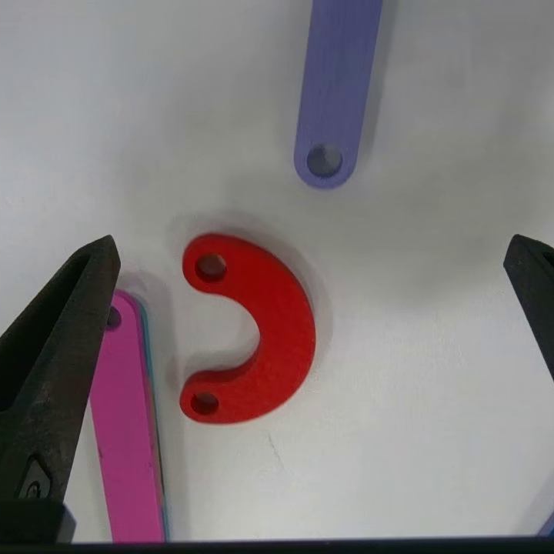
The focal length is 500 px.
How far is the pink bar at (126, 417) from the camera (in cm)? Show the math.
Real size ≈ 2.1 cm
Endpoints: (93, 421), (153, 415)
Size in the image = √((153 − 93)² + (421 − 415)²) = 60 px
Distance = focal length × real size ÷ size in the image = 500 × 2.1 ÷ 60 = 17.5 cm
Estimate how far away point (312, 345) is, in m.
0.16
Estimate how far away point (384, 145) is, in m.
0.15
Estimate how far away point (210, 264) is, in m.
0.16
